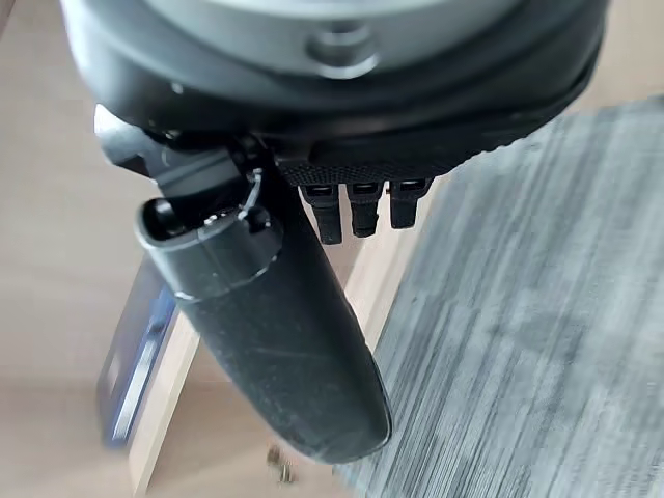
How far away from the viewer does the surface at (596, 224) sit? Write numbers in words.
Fifty-five centimetres
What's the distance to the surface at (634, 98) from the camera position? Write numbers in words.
Forty-seven centimetres
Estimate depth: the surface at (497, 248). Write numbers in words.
Sixty-six centimetres
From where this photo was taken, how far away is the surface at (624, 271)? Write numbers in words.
Fifty-one centimetres
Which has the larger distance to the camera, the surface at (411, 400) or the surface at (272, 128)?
The surface at (411, 400)
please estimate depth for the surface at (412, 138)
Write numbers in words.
Six centimetres
